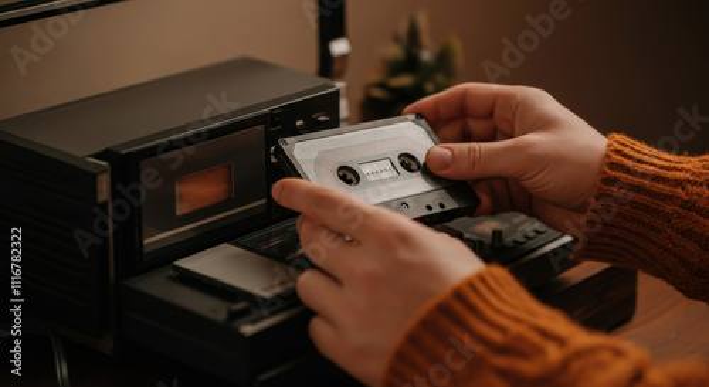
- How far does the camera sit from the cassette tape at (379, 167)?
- 31.1 inches
